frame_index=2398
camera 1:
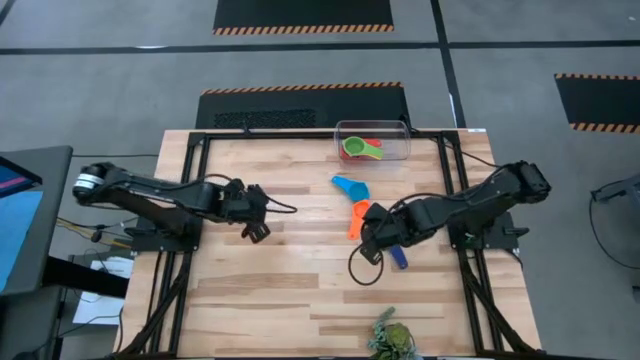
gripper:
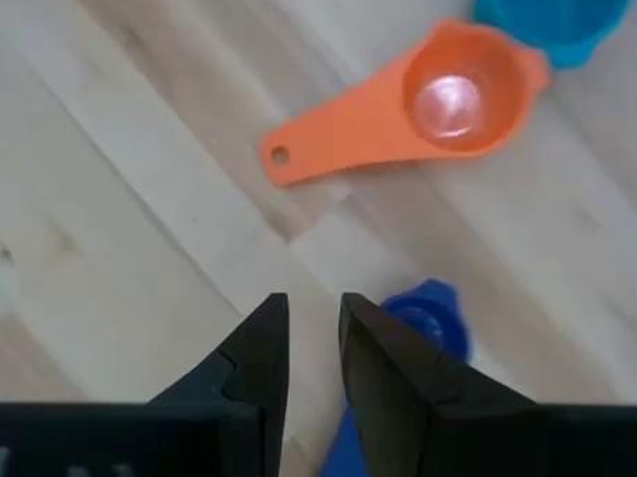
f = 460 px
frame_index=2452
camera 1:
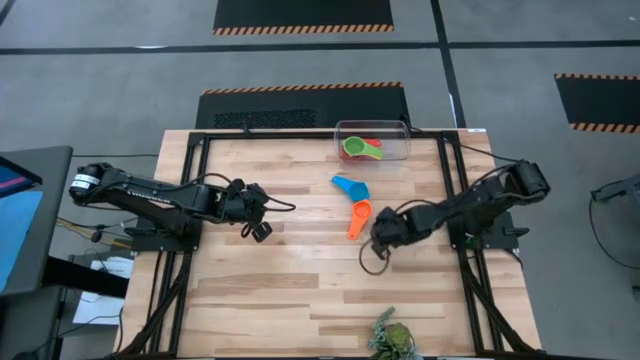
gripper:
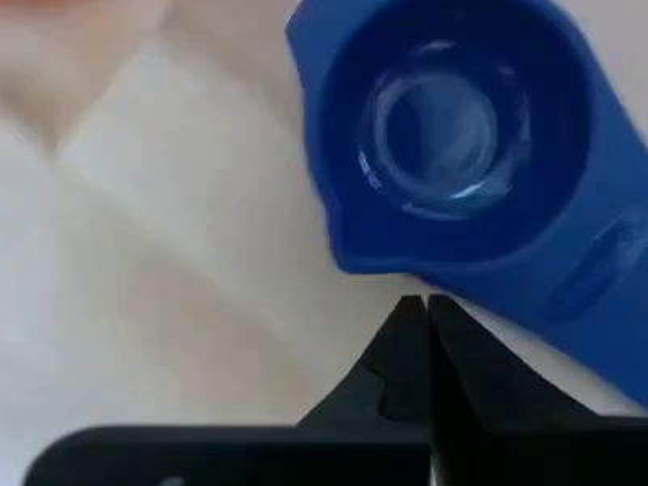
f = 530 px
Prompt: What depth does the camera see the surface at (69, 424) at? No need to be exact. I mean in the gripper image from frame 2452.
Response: 129 mm.

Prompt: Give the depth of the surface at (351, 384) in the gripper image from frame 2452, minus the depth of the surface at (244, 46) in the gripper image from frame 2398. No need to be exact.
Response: -170 mm.

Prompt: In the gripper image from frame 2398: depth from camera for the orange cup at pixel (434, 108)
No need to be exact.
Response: 229 mm.

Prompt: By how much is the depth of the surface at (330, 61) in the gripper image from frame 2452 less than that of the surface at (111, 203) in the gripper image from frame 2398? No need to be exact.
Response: 135 mm.

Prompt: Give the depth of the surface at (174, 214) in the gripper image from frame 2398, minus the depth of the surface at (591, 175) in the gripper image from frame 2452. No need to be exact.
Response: 133 mm.

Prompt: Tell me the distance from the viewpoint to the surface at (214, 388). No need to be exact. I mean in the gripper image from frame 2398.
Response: 62 mm.

